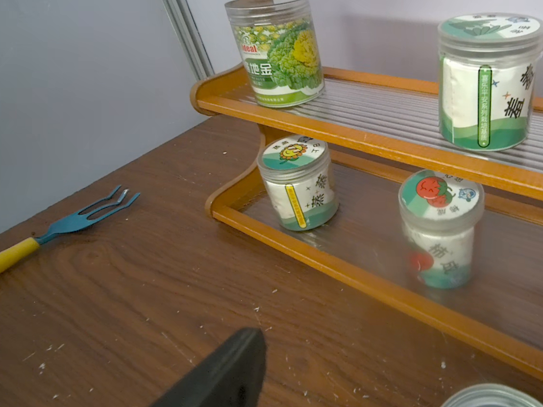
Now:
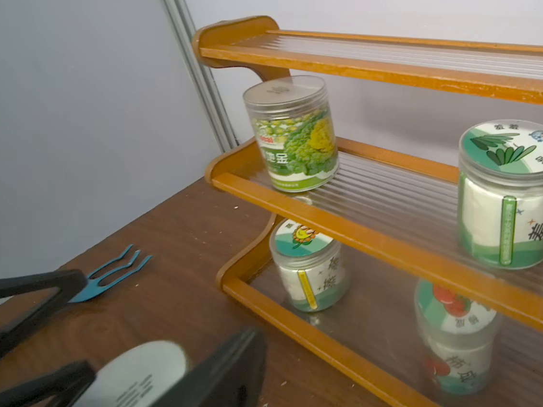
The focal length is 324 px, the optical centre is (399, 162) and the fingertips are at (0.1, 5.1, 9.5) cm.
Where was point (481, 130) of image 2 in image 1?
[460, 19]
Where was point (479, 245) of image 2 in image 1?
[458, 128]
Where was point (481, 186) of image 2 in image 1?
[458, 60]
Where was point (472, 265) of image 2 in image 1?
[452, 148]
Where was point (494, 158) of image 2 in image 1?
[471, 32]
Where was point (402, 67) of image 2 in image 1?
out of view
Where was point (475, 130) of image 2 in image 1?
[454, 20]
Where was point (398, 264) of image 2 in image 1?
[380, 152]
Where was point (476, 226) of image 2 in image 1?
[455, 107]
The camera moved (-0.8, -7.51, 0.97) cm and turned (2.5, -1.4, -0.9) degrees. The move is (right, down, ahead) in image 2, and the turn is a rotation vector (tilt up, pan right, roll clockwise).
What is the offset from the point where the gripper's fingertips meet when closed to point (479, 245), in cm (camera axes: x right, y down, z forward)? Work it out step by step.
Same point in image 1: (458, 128)
Lens distortion: small, but non-square pixels can throw off triangulation
Depth by eye: about 25.5 cm
Right of the camera: about 6.3 cm
Down from the camera: about 6.1 cm
From the fingertips = (right, down, depth) - fingertips = (6.3, 6.1, 25.5) - (0.1, 5.1, 9.5) = (6.2, 1.0, 16.0) cm
Is that point where the fingertips would close? no
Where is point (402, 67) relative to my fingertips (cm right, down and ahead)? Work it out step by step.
Same point in image 1: out of view, so can't triangulate
Depth by eye: about 23.3 cm
Right of the camera: about 0.2 cm
Down from the camera: about -6.4 cm
From the fingertips = (right, down, depth) - fingertips = (0.2, -6.4, 23.3) - (0.1, 5.1, 9.5) = (0.1, -11.5, 13.8) cm
Is that point where the fingertips would close? no
